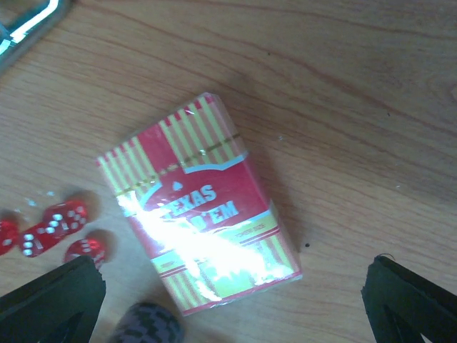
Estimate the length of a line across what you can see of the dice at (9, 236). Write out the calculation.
Real size ≈ 1.8 cm
Endpoints: (9, 220), (9, 250)
Apparent size = 250 - 220 = 30 px
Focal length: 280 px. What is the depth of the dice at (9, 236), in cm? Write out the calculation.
Distance from the camera = focal length × real size / apparent size = 280 × 1.8 / 30 = 16.8 cm
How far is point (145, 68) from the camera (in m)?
0.137
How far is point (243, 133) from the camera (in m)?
0.136
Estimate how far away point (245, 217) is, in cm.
12.3
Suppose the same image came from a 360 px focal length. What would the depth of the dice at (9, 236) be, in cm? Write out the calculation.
Distance from the camera = focal length × real size / apparent size = 360 × 1.8 / 30 = 21.6 cm
